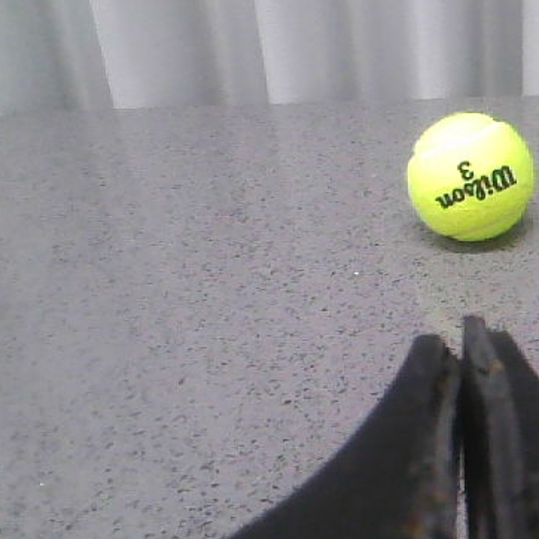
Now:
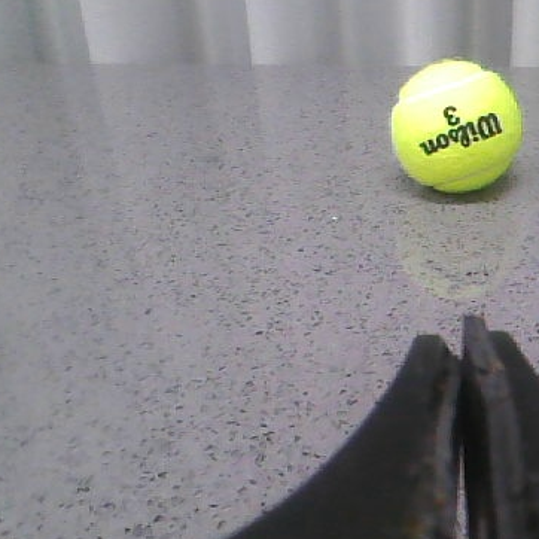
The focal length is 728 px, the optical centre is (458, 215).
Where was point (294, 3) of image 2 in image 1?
[308, 44]
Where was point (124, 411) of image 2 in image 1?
[164, 491]
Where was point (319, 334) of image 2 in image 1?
[345, 401]
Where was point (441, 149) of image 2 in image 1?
[457, 203]
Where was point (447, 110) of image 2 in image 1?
[461, 165]
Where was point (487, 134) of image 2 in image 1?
[501, 186]
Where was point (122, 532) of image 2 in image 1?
out of view
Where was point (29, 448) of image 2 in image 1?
[77, 533]
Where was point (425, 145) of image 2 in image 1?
[441, 199]
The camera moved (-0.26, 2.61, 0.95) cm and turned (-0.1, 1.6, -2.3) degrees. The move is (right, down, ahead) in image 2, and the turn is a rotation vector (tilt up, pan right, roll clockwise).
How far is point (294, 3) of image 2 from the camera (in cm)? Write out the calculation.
Match in image 1: (308, 44)
Lens distortion: small
With the camera's turn undone = (308, 44) rotated by (0.1, -1.6, 2.3) degrees = (294, 35)
Shift in y = 35 - 3 = 32 px
Pixels from centre = 35 - 215 = -180 px
Depth = (focal length · move down - pixels from centre · move ahead) / shift = (728 · 2.61 - (-180) · 0.95) / 32 = (1900.08 - (-171)) / 32 = 2071.08 / 32 = 64.7 cm
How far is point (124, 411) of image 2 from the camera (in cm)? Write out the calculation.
Match in image 1: (164, 491)
Lens distortion: small
With the camera's turn undone = (164, 491) rotated by (0.1, -1.6, 2.3) degrees = (129, 480)
Shift in y = 480 - 411 = 69 px
Pixels from centre = 480 - 215 = 265 px
Depth = (focal length · move down - pixels from centre · move ahead) / shift = (728 · 2.61 - 265 · 0.95) / 69 = (1900.08 - 251.75) / 69 = 1648.33 / 69 = 23.9 cm
